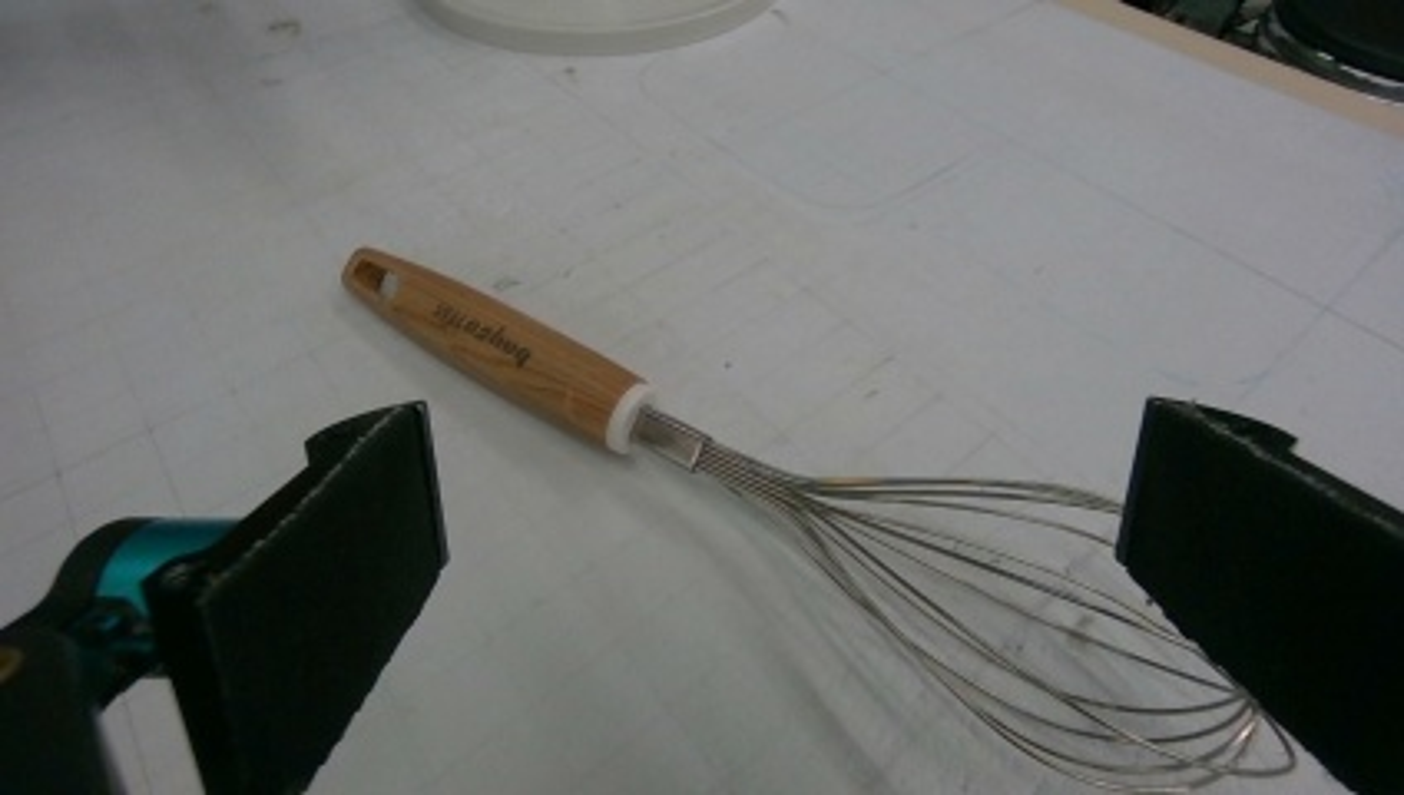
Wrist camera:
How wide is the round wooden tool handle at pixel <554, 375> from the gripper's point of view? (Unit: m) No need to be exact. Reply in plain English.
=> The physical width of the round wooden tool handle at pixel <554, 375> comes out to 0.02m.
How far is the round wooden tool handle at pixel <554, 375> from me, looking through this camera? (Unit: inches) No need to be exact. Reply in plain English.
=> Looking through the camera, the round wooden tool handle at pixel <554, 375> is about 8in away.
